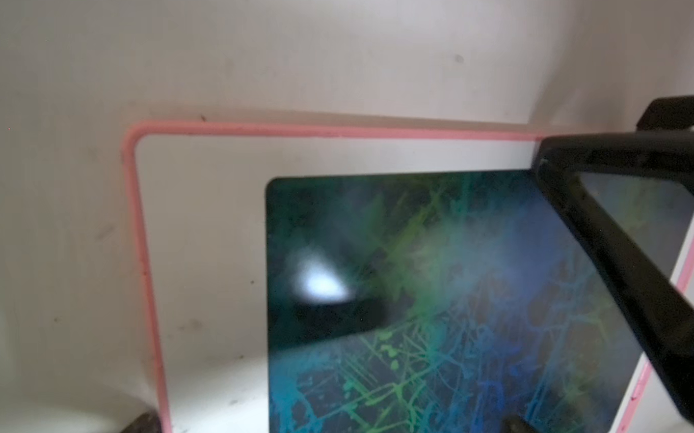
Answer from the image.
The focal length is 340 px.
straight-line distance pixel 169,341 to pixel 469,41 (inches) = 4.2
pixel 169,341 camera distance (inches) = 3.2
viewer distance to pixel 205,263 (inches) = 3.2
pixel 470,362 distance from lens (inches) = 5.5
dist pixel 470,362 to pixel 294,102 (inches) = 4.6
